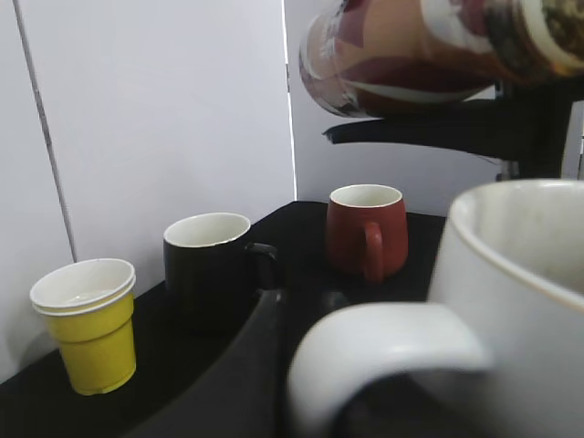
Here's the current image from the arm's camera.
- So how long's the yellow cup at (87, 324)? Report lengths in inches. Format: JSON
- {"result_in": 4.1}
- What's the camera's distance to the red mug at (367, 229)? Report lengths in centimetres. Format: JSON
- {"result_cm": 47.2}
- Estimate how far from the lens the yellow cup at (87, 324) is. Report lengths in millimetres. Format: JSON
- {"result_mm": 324}
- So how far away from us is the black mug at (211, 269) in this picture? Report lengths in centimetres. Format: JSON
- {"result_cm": 39.8}
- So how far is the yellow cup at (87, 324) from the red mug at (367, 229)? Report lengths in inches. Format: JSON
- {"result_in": 10.9}
